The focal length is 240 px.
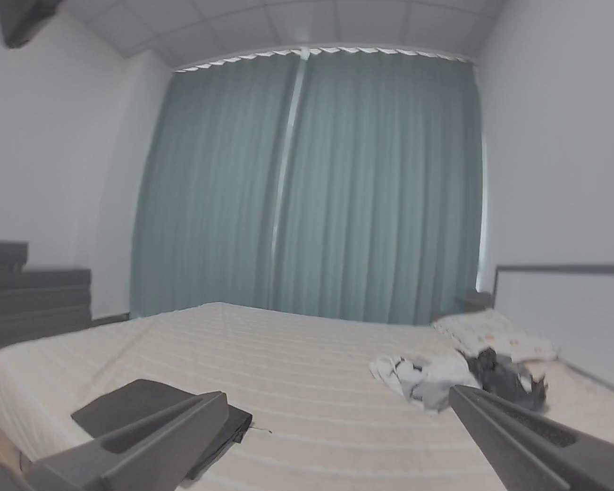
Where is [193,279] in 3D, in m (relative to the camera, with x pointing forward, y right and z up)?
(2.147, -1.052, -0.295)

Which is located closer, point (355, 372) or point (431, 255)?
point (355, 372)

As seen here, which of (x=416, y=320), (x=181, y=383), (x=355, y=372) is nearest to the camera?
(x=181, y=383)

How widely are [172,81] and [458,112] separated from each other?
9.858 ft

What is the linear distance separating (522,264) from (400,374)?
112.1cm

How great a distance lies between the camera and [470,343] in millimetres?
814

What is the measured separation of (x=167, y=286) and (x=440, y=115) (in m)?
2.936

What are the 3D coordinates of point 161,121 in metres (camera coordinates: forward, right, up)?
(2.332, -1.580, 1.351)

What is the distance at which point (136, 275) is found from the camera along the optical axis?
228.0cm

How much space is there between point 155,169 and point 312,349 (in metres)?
2.445

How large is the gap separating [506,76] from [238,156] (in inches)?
90.04

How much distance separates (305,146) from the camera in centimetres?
201.7

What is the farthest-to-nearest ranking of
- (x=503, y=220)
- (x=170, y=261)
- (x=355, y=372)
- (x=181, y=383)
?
(x=170, y=261), (x=503, y=220), (x=355, y=372), (x=181, y=383)

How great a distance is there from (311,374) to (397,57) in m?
2.654

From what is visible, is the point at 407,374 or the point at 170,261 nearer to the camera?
the point at 407,374

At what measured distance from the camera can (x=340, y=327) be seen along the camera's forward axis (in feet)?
3.883

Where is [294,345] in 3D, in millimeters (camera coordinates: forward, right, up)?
(878, -53, -377)

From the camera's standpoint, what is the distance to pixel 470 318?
3.493 ft

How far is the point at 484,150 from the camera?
5.645 ft

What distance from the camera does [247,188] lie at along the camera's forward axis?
2.083 meters

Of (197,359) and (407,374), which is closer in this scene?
(407,374)

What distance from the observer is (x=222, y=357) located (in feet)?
2.349

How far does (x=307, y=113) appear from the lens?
2.044 meters
